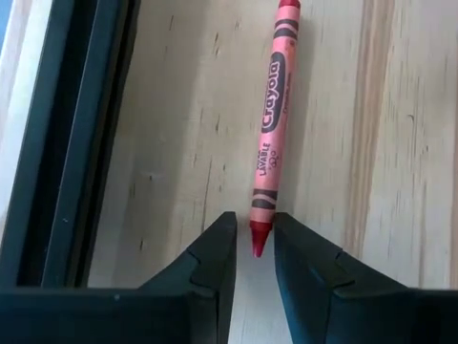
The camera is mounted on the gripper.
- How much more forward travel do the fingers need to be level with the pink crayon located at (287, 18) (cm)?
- approx. 1.9 centimetres
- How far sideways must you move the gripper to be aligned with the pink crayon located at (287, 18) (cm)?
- 1.0 centimetres right
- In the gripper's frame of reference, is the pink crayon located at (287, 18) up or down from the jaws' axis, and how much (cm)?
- 6.9 centimetres up
